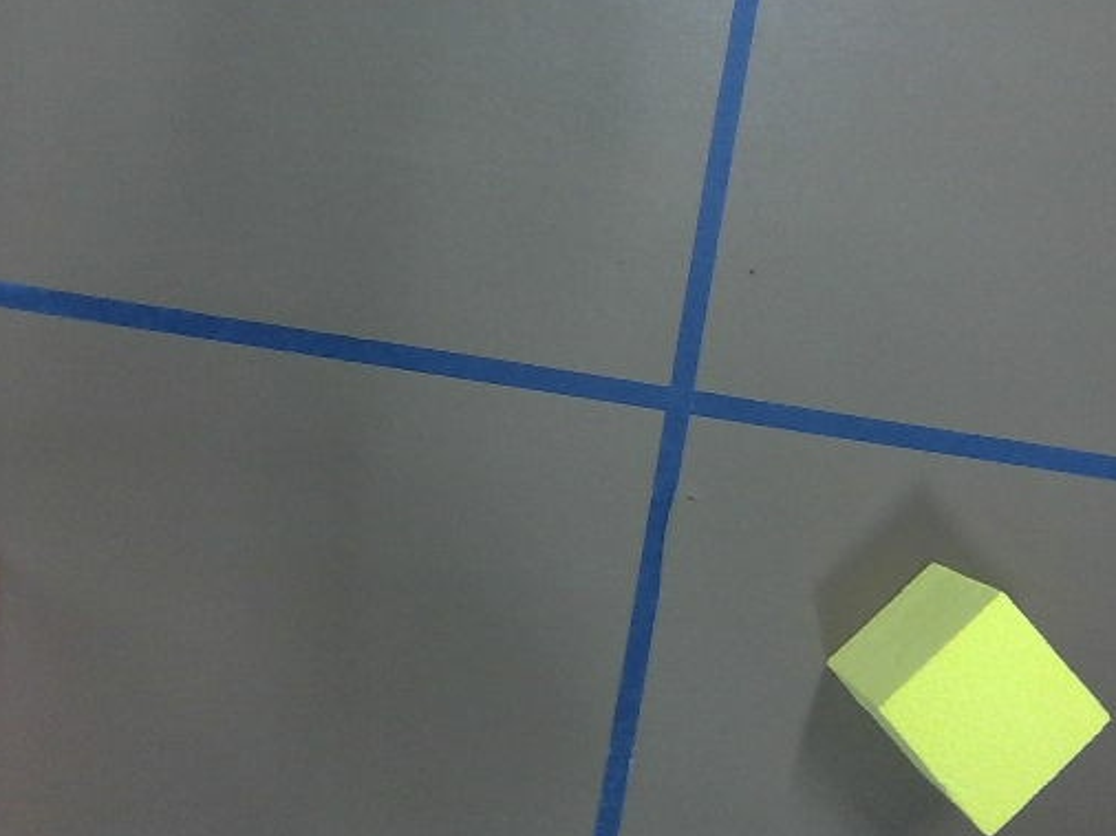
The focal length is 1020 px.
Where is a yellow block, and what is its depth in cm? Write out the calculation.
Position in the image: (951, 669)
Opposite edges: (905, 753), (1036, 628)
Span in the image = √((1036 − 905)² + (753 − 628)²) = 181 px
True span ≈ 6.3 cm
Distance = focal length × true span / span in the image = 1020 × 6.3 / 181 = 35.5 cm
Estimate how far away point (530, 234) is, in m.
0.412
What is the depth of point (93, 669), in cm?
38.8
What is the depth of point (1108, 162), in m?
0.431
